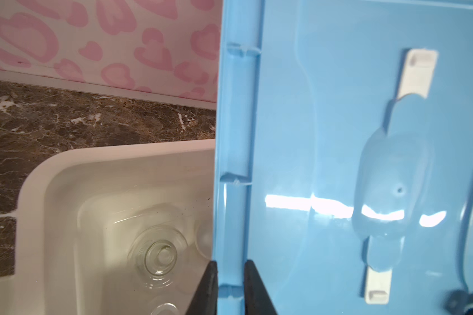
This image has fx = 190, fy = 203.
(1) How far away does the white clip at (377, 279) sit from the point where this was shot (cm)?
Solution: 12.5
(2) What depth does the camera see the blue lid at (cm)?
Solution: 11.5
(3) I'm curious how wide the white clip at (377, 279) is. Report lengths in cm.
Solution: 1.7
